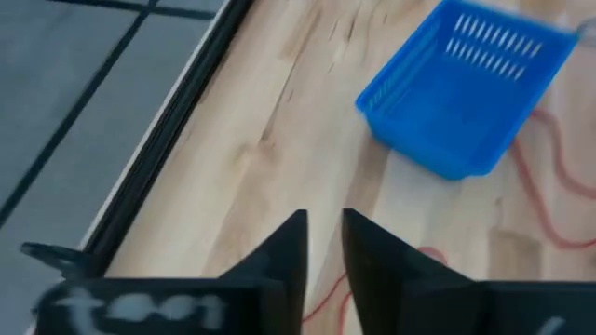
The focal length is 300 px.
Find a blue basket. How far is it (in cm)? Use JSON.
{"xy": [448, 100], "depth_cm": 29.9}
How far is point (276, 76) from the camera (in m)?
0.353
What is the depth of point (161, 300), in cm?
3.5
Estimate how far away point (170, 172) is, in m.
0.323
